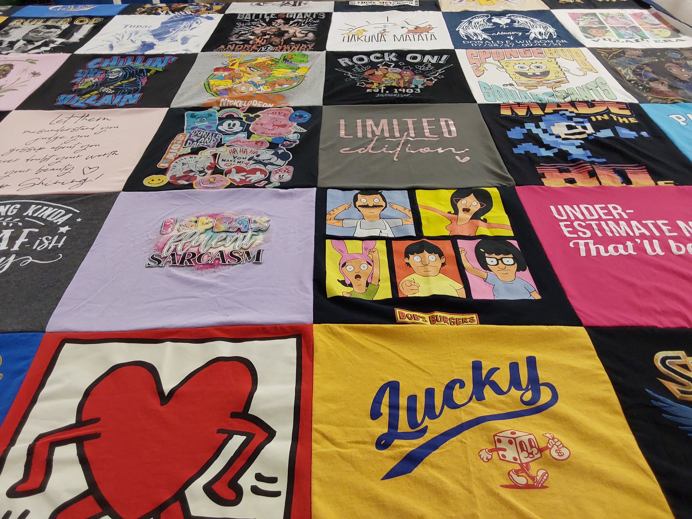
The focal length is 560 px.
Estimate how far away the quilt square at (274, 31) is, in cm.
176.6
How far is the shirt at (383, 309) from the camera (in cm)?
91.2
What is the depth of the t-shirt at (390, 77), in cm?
147.5
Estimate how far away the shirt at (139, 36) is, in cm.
176.8
